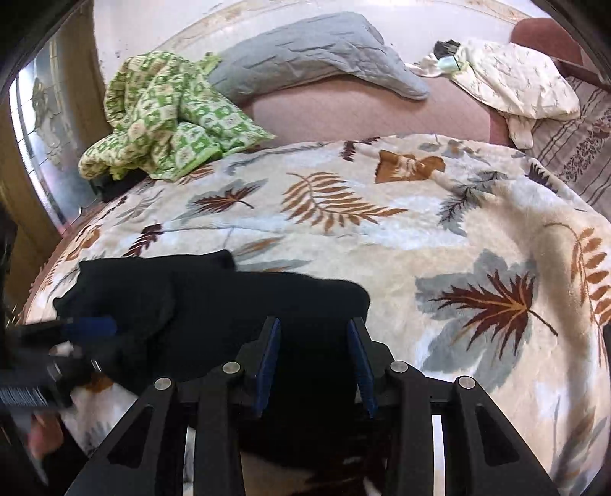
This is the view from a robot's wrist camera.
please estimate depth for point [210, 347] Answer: approx. 136 mm
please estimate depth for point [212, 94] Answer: approx. 476 mm
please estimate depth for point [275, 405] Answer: approx. 115 mm
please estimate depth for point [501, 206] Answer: approx. 215 mm
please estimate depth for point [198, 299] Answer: approx. 159 mm
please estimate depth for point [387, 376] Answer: approx. 74 mm
